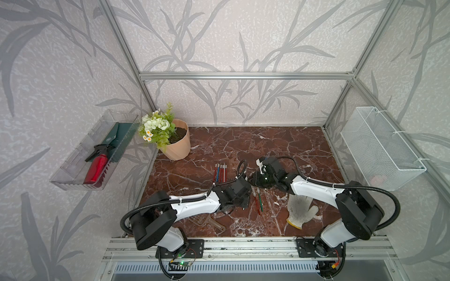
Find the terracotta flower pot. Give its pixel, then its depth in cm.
(179, 147), 91.5 cm
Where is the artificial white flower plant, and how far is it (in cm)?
(157, 125), 80.3 cm
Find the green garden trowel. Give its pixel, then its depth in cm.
(120, 134), 75.4 cm
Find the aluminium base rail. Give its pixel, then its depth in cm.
(114, 249), 76.3 cm
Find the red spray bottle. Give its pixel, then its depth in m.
(95, 171), 0.584 m
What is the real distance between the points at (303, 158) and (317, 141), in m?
0.178
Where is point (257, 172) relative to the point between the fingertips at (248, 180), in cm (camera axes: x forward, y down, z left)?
-8.9, -5.7, -3.5
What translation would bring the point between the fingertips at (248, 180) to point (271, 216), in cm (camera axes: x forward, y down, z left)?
-3.3, 16.9, -10.9
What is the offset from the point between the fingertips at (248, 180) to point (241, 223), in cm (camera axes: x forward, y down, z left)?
-5.3, 19.4, 3.7
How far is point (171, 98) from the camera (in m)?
1.096
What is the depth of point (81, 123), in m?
0.636
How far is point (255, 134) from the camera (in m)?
1.188
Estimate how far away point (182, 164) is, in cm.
103.4
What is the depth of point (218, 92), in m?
1.071
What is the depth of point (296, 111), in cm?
118.9
